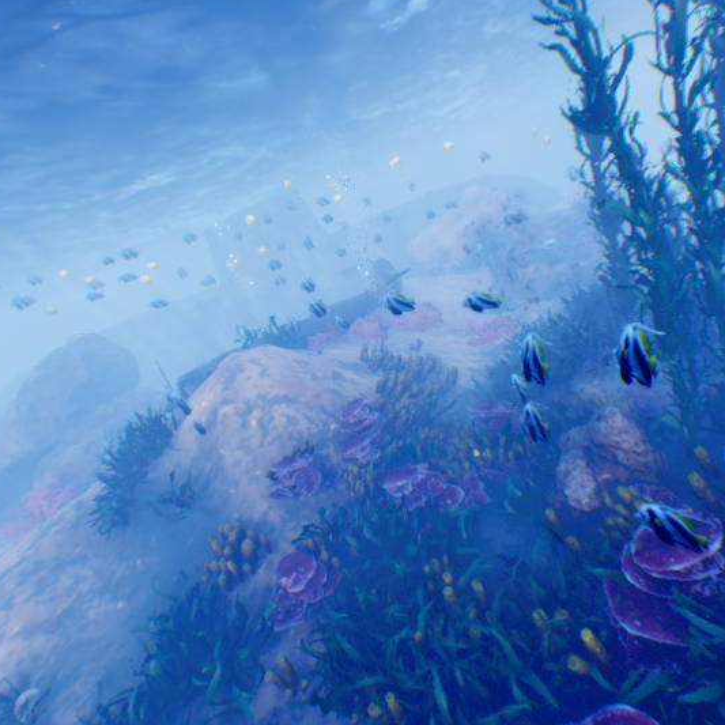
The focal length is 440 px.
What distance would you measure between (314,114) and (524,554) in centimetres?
2418

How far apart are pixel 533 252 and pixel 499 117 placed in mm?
41041

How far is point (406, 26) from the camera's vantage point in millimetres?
16635

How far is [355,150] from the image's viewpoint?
38175 mm

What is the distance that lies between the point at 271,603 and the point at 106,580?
406 cm

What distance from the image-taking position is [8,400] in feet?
120

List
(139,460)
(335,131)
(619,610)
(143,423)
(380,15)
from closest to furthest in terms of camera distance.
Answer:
(619,610) → (139,460) → (143,423) → (380,15) → (335,131)

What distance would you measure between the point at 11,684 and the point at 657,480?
38.6 feet

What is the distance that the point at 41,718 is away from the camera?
7481 mm

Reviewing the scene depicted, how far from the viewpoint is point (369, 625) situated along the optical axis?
6.60 metres

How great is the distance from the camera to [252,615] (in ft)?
26.3

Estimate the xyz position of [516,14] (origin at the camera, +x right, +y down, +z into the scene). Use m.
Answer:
(7.33, -16.63, 19.81)

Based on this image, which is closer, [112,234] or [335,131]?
[335,131]

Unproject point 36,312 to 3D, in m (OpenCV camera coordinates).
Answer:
(-56.69, -8.88, 74.33)

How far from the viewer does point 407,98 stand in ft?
90.0

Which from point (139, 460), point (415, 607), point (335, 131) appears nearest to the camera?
point (415, 607)

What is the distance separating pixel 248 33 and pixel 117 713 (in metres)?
16.7

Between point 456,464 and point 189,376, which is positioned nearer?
point 456,464

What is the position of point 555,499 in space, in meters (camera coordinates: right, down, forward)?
(3.49, 2.46, 8.10)

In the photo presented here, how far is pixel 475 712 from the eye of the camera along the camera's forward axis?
5.40 meters

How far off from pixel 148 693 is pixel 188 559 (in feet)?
7.68

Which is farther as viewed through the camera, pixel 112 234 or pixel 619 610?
pixel 112 234

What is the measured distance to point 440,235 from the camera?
29.1m
